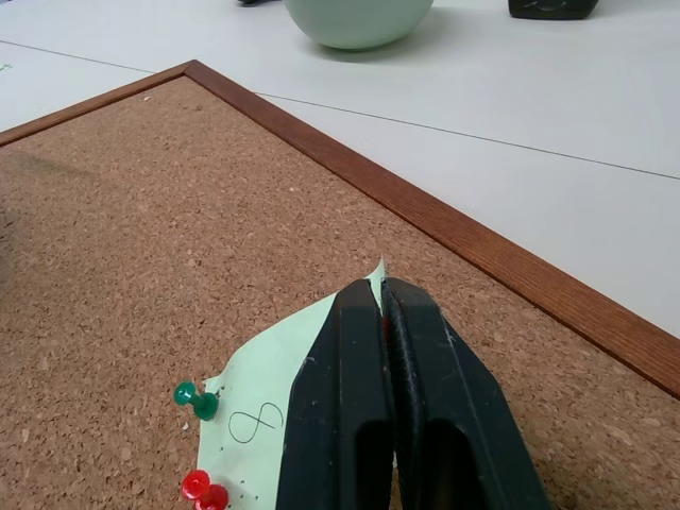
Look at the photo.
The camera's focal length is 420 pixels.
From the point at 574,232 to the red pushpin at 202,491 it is 163 mm.
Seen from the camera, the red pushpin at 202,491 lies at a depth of 95 mm.
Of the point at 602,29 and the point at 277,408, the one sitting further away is the point at 602,29.
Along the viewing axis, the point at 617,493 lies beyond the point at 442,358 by 29 mm.
